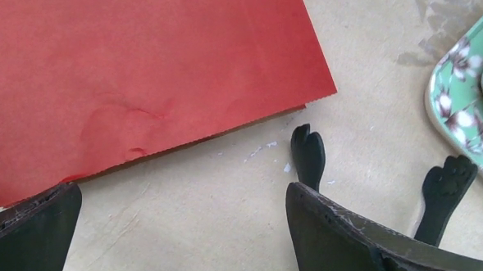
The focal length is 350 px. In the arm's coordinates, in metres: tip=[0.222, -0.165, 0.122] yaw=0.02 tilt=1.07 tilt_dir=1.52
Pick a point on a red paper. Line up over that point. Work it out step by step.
Red paper: pixel (127, 42)
Going straight down, the gripper lands at: (167, 199)
Error right in the picture ≈ -0.031 m
Error up in the picture ≈ 0.099 m
Picture right, in the arm's axes = (cos(yaw), sin(yaw)) = (cos(0.02), sin(0.02)) = (1.000, 0.020)
Picture up, in the arm's axes = (-sin(yaw), cos(yaw)) = (-0.020, 1.000)
Move = error right × picture right + error up × picture up = -0.031 × (1.000, 0.020) + 0.099 × (-0.020, 1.000) = (-0.033, 0.098) m
Target = tip + move = (0.222, -0.165) + (-0.033, 0.098) = (0.189, -0.067) m
Distance to move = √((-0.033)² + 0.098²) = 0.103 m
Lined up already (within 0.02 m)? 0.103 ≥ 0.02, so no
